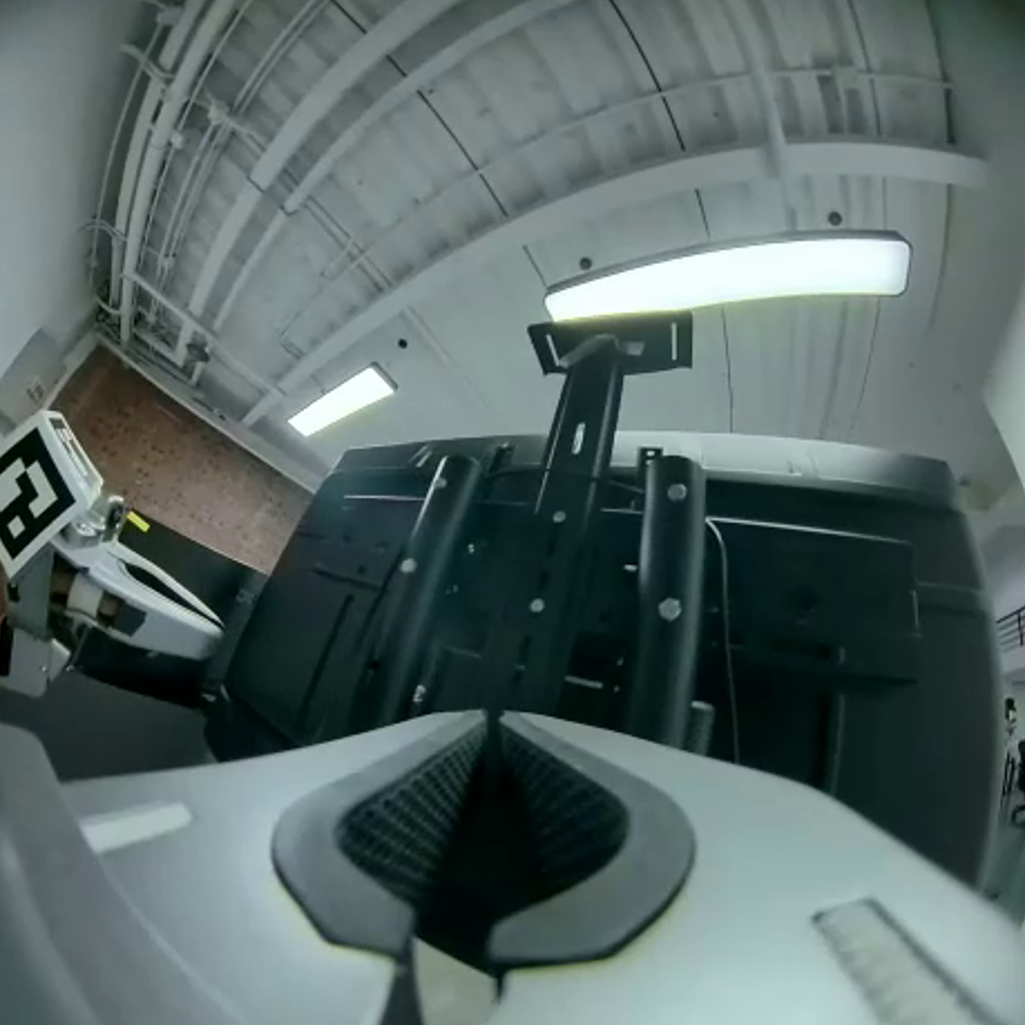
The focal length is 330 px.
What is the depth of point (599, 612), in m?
0.264
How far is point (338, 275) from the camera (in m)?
1.370
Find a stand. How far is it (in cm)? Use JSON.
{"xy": [666, 588], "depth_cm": 20.8}
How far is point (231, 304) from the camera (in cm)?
154.4
